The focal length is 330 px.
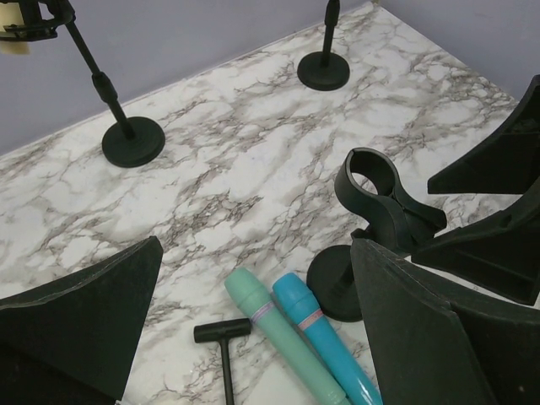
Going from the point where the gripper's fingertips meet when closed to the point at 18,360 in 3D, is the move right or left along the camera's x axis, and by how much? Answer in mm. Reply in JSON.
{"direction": "left", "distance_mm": 45}

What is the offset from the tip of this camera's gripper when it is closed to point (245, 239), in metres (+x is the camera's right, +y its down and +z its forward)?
(-0.035, 0.031, 0.356)

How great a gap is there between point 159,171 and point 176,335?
27.4 cm

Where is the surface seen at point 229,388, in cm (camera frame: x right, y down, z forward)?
(-5.1, 21.8, 39.2)

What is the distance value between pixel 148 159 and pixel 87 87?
0.180 m

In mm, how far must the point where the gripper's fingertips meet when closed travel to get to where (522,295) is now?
191

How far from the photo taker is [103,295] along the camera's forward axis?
9.9 cm

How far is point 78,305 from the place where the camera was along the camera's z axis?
0.284 ft

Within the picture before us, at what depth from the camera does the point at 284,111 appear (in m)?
0.639

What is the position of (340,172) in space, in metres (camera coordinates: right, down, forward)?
(0.060, -0.030, 0.291)

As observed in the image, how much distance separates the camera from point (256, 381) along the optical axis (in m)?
0.410

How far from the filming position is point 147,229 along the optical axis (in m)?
0.513

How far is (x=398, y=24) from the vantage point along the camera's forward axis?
0.785 meters

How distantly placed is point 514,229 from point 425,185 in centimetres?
37.7

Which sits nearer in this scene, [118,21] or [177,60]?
[118,21]

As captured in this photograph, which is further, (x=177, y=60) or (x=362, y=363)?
(x=177, y=60)

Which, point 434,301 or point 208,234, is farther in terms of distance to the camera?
point 208,234

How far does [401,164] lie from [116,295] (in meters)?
0.555

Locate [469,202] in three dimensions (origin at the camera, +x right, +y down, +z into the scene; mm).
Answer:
(325, -7, 540)

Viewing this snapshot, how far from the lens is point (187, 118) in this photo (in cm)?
62.9

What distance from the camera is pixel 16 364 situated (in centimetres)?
6.6

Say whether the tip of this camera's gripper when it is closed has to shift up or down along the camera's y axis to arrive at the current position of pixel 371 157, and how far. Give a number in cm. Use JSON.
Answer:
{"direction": "up", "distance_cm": 6.2}

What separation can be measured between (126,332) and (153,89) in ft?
2.138

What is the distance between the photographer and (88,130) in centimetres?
61.5

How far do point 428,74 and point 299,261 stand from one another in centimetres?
50.9

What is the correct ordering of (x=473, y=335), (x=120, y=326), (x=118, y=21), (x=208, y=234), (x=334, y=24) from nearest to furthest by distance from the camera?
(x=473, y=335)
(x=120, y=326)
(x=208, y=234)
(x=118, y=21)
(x=334, y=24)

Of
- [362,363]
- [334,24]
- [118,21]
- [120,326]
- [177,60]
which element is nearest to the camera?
[120,326]
